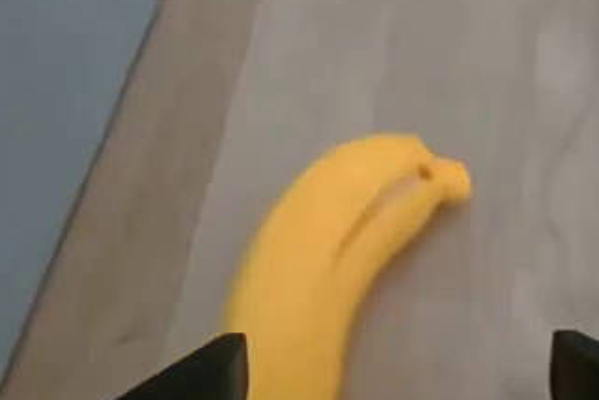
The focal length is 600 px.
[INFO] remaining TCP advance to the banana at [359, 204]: 61 mm
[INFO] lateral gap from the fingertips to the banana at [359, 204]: left 5 mm
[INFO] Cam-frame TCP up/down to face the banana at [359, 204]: up
